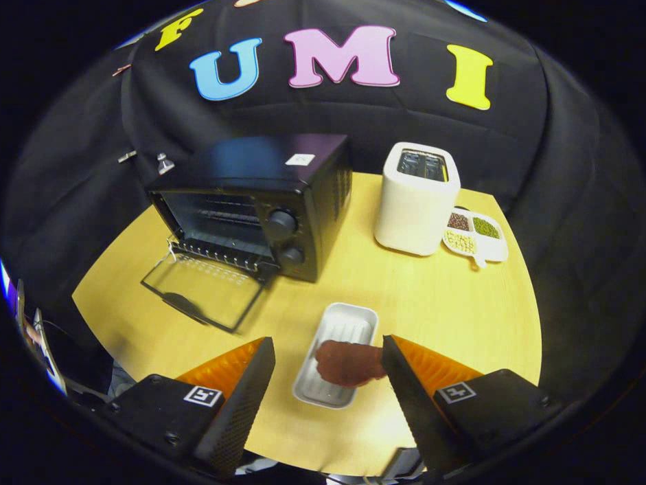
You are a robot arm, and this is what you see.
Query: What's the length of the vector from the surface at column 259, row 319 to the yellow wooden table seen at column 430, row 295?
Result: roughly 27.2 cm
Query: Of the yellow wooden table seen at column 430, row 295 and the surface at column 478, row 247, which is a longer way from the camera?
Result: the surface at column 478, row 247
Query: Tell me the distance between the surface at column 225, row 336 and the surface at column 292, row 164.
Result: roughly 30.6 cm
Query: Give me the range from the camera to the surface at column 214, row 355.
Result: roughly 27.0 cm
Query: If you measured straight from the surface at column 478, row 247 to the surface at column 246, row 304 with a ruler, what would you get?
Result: roughly 44.5 cm
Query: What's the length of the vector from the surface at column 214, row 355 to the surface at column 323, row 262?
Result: roughly 24.3 cm
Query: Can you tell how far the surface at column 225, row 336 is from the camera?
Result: roughly 29.4 cm
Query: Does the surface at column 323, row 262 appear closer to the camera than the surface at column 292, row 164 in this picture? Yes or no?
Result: no
